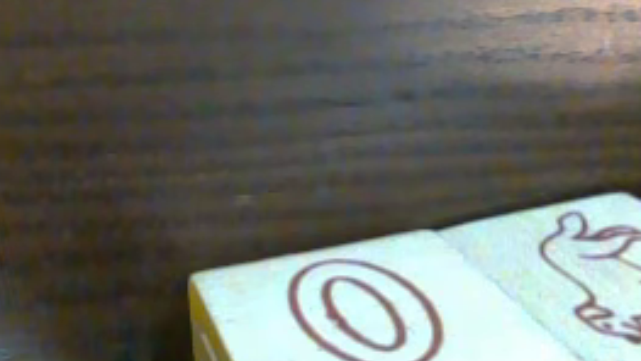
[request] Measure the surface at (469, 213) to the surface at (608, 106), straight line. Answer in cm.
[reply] 2.2 centimeters
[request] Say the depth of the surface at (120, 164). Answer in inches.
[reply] 3.3 inches
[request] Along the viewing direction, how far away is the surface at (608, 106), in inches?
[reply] 4.3 inches
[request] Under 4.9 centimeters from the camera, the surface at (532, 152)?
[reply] no
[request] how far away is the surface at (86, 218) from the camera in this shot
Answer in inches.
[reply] 3.4 inches
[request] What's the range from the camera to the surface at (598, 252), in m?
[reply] 0.100 meters
